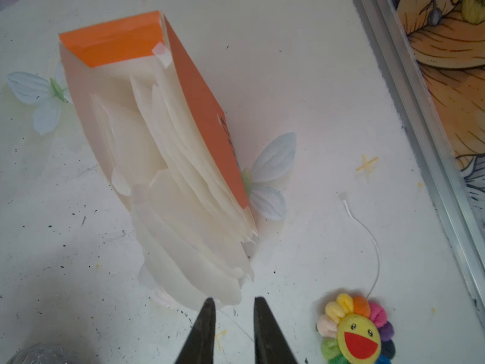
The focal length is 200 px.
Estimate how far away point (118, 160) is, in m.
0.11
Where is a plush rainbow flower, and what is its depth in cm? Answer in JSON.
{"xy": [354, 326], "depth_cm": 19.0}
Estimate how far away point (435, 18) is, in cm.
21.7
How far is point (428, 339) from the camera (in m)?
0.20
